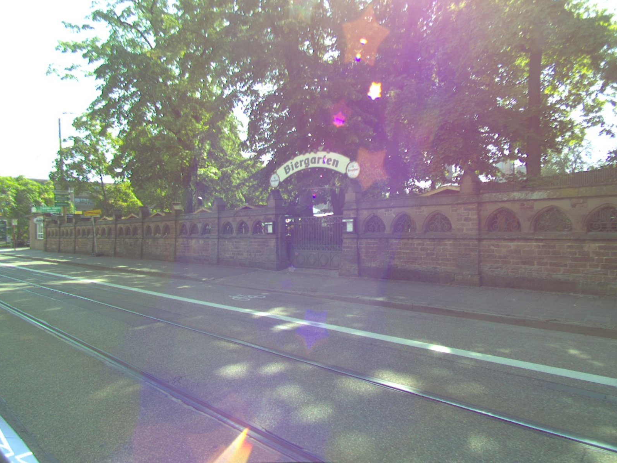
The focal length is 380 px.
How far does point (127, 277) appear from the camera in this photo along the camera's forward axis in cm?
1479

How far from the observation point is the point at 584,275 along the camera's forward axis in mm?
8084

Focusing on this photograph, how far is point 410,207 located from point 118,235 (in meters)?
19.2

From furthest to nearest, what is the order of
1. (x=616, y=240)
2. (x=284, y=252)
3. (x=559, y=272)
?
(x=284, y=252) → (x=559, y=272) → (x=616, y=240)

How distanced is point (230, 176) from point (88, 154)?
10.7 meters

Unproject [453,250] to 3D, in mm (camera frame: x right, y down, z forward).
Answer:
(3666, 477, 9858)

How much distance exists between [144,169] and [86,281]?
1213 cm

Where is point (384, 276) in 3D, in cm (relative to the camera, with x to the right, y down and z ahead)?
(217, 126, 1108)

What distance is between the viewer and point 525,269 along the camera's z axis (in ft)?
28.9

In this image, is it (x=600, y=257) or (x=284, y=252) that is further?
(x=284, y=252)

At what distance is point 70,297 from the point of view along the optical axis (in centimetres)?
925

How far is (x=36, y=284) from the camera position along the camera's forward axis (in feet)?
40.2

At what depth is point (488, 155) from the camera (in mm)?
16896

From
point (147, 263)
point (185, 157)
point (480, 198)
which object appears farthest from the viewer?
point (185, 157)

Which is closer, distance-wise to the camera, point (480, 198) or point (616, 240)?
point (616, 240)

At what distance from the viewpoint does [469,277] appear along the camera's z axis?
372 inches

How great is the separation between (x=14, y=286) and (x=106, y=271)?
599 cm

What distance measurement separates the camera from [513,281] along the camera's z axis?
352 inches

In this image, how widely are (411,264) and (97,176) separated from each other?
3045 centimetres

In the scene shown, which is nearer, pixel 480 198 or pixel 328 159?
pixel 480 198

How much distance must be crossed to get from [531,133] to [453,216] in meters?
4.67

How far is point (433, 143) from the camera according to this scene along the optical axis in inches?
498

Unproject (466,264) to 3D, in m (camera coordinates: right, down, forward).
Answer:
(3.86, 0.77, 9.53)
